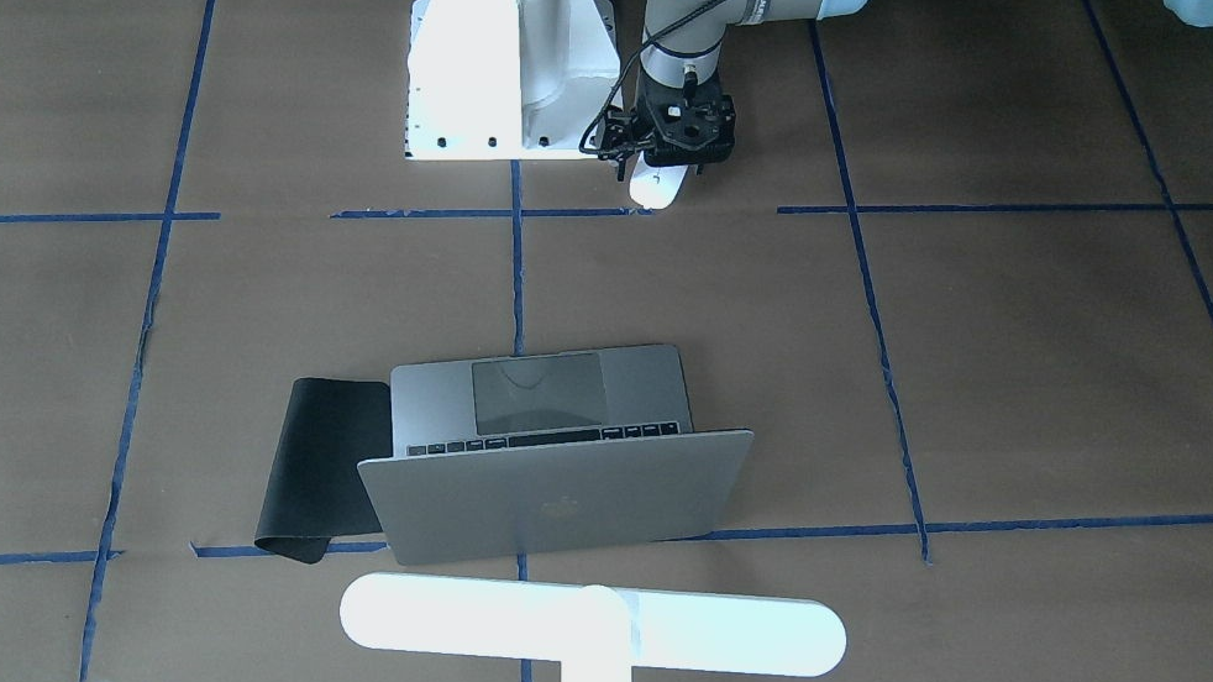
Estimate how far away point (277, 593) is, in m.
0.808
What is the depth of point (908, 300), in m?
0.971
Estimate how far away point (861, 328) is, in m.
0.958
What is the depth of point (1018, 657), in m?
0.812
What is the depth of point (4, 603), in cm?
78.3
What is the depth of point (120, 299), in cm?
92.6
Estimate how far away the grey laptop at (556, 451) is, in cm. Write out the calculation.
Edge pixels: (547, 352), (565, 550)
Actual span: about 21.6 cm
Apparent span = sqrt((565 - 547)^2 + (550 - 352)^2) = 199 px
Focal length: about 850 px
Distance = focal length * actual span / apparent span = 850 * 21.6 / 199 = 92.3 cm
